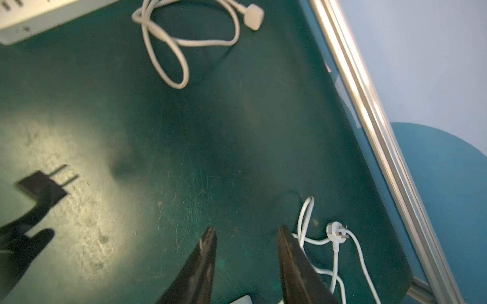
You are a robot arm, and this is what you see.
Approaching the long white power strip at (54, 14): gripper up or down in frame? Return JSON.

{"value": "up"}

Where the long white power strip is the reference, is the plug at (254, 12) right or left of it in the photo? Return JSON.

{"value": "right"}

